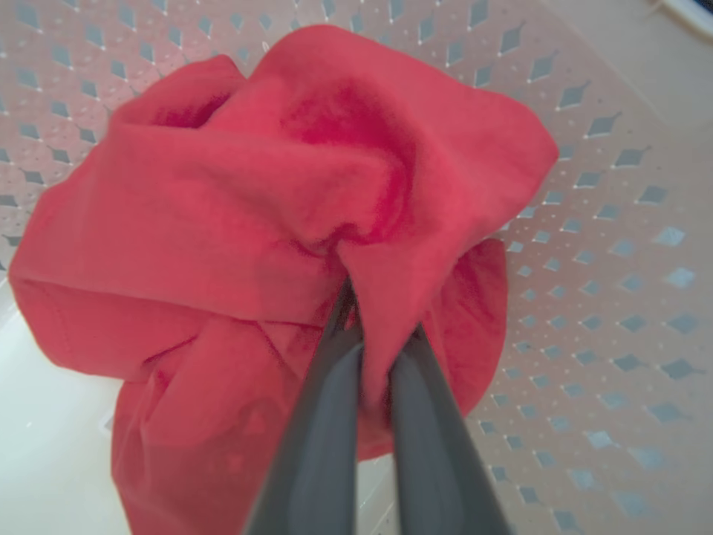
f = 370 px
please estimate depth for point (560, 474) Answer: About 103mm.
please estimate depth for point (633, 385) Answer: About 96mm.
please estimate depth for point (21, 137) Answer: About 127mm.
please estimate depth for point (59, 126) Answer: About 135mm.
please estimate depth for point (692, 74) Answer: About 74mm.
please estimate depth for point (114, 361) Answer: About 152mm.
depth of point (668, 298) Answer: About 94mm.
